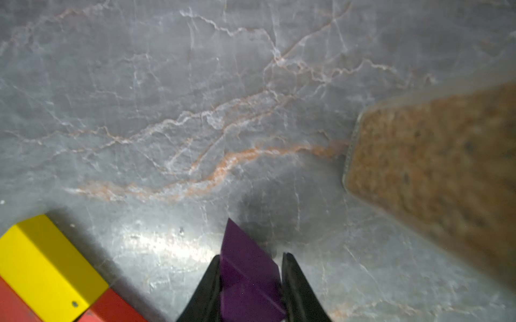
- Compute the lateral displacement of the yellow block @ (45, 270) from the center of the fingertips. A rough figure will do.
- Roughly 12 cm to the left.
